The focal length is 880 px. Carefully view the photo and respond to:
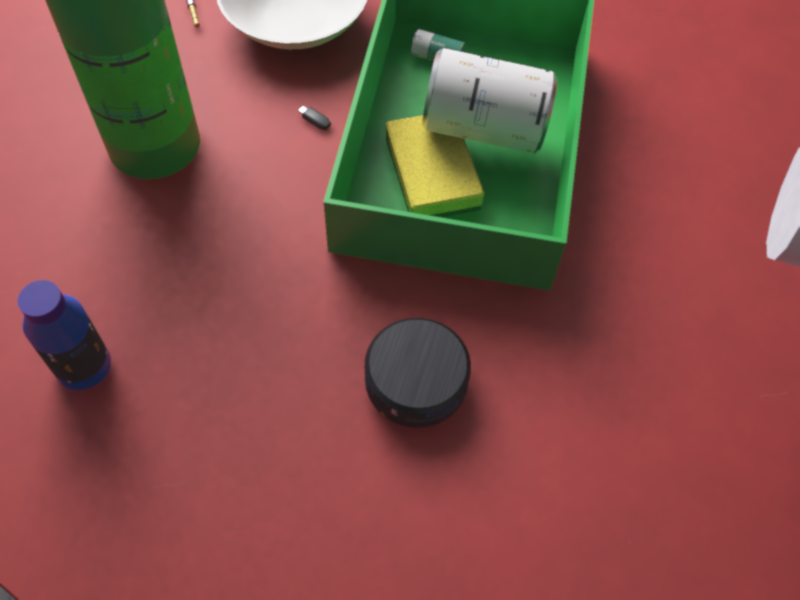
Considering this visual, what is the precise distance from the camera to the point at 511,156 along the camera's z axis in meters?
0.846

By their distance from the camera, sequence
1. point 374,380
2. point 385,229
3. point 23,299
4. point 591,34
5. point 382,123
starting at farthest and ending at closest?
point 591,34, point 382,123, point 385,229, point 374,380, point 23,299

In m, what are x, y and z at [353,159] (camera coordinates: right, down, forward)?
(-0.043, -0.130, 0.817)

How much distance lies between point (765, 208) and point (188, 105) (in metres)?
0.541

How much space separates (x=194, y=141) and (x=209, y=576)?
1.313 feet

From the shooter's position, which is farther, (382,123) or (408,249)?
(382,123)

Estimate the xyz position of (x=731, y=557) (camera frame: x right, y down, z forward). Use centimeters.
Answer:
(24.8, 19.3, 66.2)

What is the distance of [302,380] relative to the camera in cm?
72.7

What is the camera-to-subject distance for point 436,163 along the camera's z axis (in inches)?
31.85

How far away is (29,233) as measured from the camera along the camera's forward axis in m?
0.793

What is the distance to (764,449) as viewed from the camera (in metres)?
0.706

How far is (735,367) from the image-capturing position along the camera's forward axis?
74.2cm

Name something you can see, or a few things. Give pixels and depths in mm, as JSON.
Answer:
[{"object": "sponge", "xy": [433, 170], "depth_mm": 805}]

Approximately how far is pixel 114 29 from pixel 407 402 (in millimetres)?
361

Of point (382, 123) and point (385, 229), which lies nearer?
point (385, 229)

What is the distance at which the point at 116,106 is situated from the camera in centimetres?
74.1

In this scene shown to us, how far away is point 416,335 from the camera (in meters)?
0.711

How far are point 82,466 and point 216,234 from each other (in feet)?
0.765
